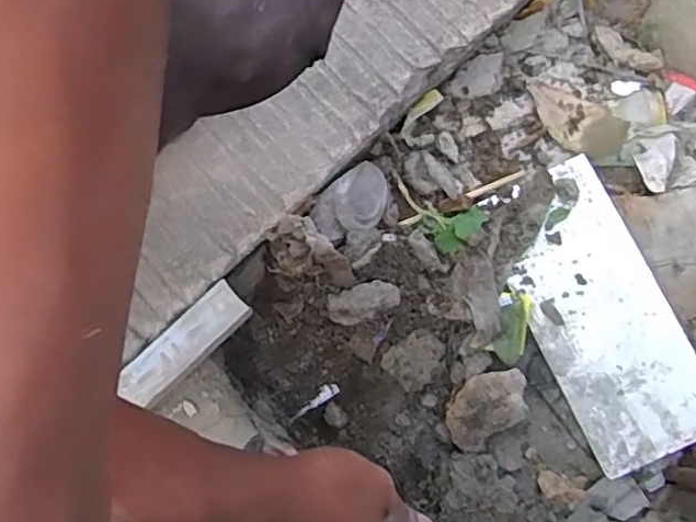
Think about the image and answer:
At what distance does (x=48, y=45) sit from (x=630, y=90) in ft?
1.969

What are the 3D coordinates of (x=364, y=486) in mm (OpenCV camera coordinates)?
(9, 124, 363)

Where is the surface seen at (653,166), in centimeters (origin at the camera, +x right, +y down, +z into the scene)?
(26.7, -8.3, 56.4)

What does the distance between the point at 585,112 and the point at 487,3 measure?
0.476 feet

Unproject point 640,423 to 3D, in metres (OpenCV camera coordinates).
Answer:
(0.233, 0.129, 0.521)

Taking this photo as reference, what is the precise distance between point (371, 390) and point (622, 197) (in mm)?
278

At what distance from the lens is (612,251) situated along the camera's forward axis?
21.11 inches

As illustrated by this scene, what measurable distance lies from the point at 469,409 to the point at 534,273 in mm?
126

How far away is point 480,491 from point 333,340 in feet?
0.542

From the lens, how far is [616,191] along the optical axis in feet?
1.887

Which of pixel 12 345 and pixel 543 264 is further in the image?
pixel 543 264

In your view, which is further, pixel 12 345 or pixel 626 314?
pixel 626 314

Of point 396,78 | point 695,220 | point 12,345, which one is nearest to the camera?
point 12,345

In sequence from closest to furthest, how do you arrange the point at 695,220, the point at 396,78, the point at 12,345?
the point at 12,345, the point at 396,78, the point at 695,220

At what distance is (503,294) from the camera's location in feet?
1.758

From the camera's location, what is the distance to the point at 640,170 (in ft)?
1.857

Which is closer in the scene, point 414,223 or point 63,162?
point 63,162

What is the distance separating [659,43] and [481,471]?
0.425m

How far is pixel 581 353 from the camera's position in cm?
52.9

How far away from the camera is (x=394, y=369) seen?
52.6 centimetres

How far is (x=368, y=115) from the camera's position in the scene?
0.513 meters

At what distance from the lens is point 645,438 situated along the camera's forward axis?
0.519 meters

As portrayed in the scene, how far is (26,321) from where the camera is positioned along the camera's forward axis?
0.135 meters
